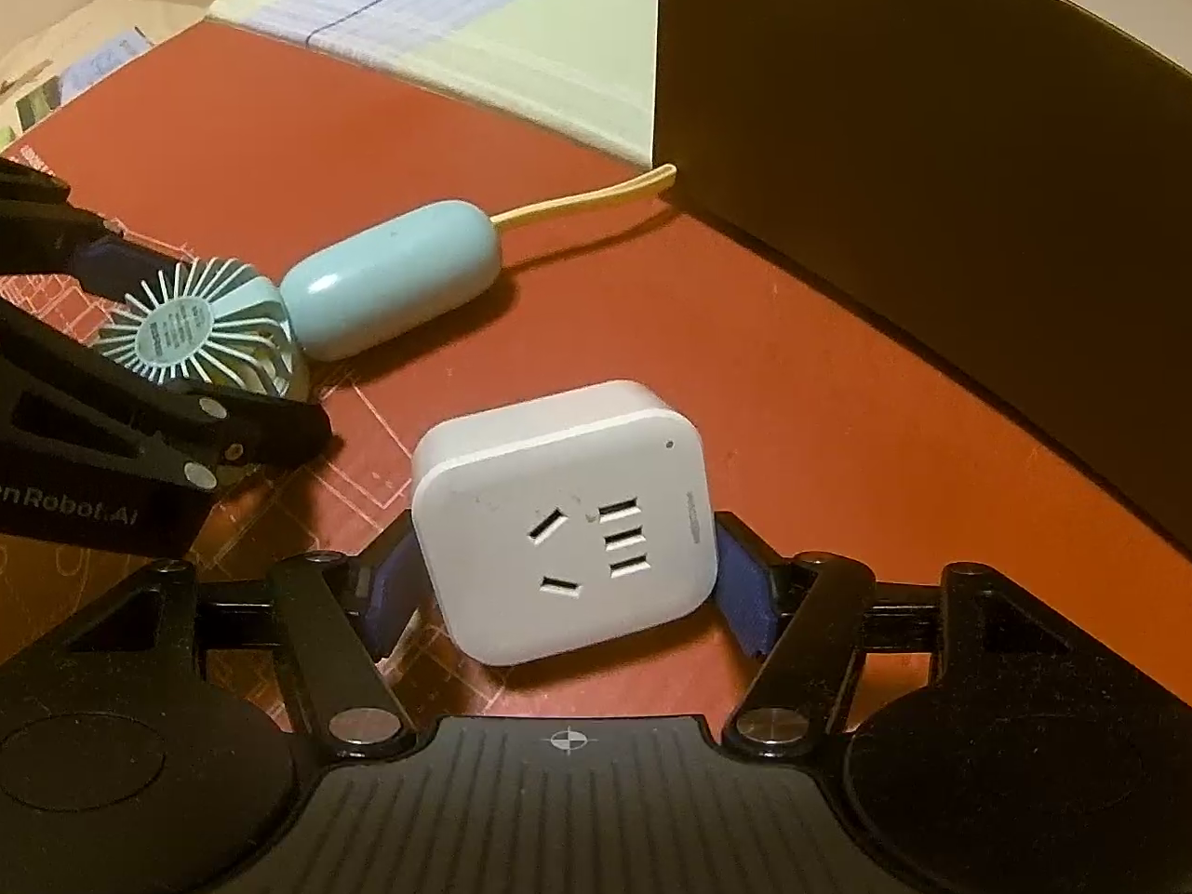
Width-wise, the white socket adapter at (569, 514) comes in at 2.0 inches.
